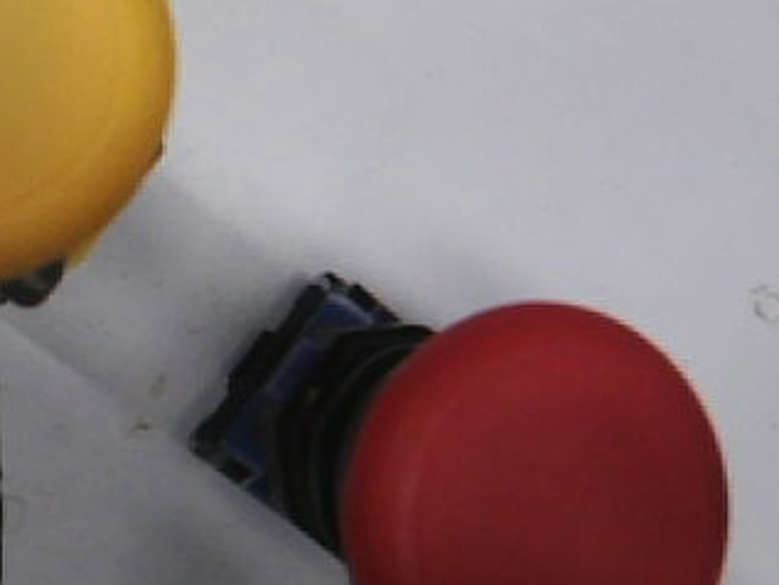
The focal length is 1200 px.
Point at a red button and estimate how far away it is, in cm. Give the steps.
Location: (534, 507)
Edges: (355, 457), (716, 577)
Span in the image = sqrt((716 - 355)**2 + (577 - 457)**2) = 380 px
Actual span ~ 3.7 cm
Distance = focal length * actual span / span in the image = 1200 * 3.7 / 380 = 11.7 cm
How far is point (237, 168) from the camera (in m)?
0.18
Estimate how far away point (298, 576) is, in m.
0.18
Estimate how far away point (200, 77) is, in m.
0.18
